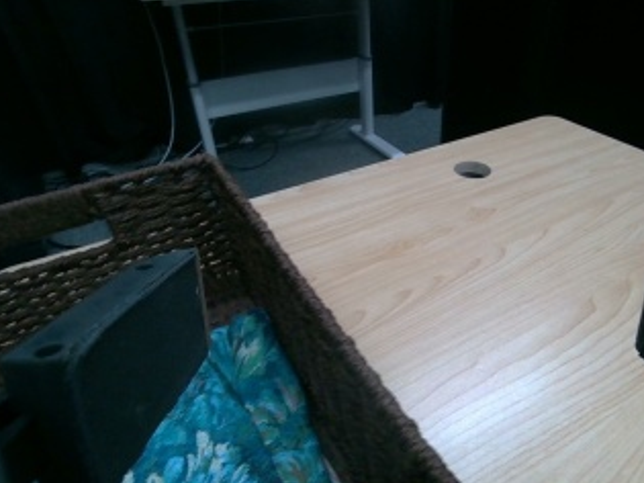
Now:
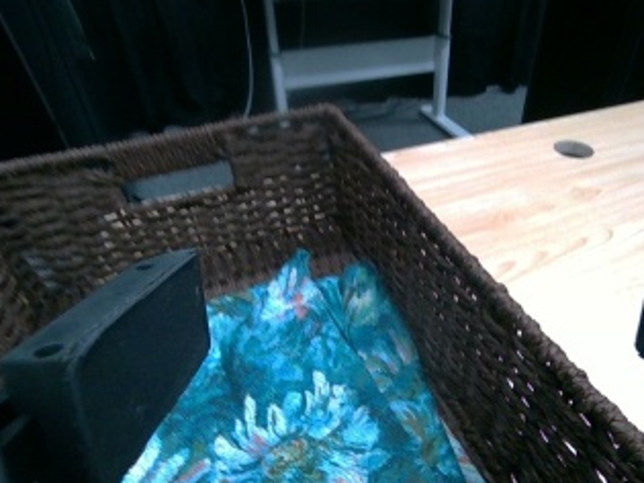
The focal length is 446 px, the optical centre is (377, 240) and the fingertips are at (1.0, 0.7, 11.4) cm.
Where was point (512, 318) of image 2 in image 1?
[355, 370]
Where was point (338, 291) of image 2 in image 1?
[227, 342]
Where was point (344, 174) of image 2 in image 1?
[229, 222]
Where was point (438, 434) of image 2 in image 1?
[322, 482]
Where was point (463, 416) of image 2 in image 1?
[351, 458]
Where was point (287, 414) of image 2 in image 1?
[168, 482]
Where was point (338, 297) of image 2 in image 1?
[227, 348]
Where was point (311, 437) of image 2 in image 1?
out of view
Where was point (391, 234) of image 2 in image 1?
[269, 282]
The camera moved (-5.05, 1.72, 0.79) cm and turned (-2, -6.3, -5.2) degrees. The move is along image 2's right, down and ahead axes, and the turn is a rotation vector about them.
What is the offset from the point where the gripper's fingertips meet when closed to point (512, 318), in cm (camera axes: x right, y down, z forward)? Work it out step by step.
Match in image 1: (355, 370)
Lens distortion: small
Without the rotation = (355, 370) rotated by (2, 6.3, 5.2) degrees = (393, 353)
Shift in x = 393 - 512 = -119 px
Pixels from centre = 393 - 377 = 16 px
Depth = (focal length * move right - pixels from centre * move ahead) / shift = (446 * (-5.05) - 16 * 0.79) / (-119) = (-2252.3 - 12.64) / (-119) = -2264.94 / (-119) = 19.0 cm
Right of the camera = (x - centre x) * depth / focal length = (512 - 377) * 19.0 / 446 = 5.8 cm
Down from the camera = (y - centre y) * depth / focal length = (318 - 240) * 19.0 / 446 = 3.3 cm
Offset = (right, down, depth) - fingertips = (5.8, 3.3, 19.0) - (1.0, 0.7, 11.4) = (4.8, 2.6, 7.6) cm
If I closed now, would that point be between the fingertips? no
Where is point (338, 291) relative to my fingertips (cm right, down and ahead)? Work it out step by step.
Match in image 1: (227, 342)
Lens distortion: small
Without the rotation = (227, 342) rotated by (2, 6.3, 5.2) degrees = (273, 312)
Shift in x = 273 - 338 = -65 px
Pixels from centre = 273 - 377 = -104 px
Depth = (focal length * move right - pixels from centre * move ahead) / shift = (446 * (-5.05) - (-104) * 0.79) / (-65) = (-2252.3 - (-82.16)) / (-65) = -2170.14 / (-65) = 33.4 cm
Right of the camera = (x - centre x) * depth / focal length = (338 - 377) * 33.4 / 446 = -2.9 cm
Down from the camera = (y - centre y) * depth / focal length = (291 - 240) * 33.4 / 446 = 3.8 cm
Offset = (right, down, depth) - fingertips = (-2.9, 3.8, 33.4) - (1.0, 0.7, 11.4) = (-3.9, 3.1, 22.0) cm
If I closed now, would that point be between the fingertips? no
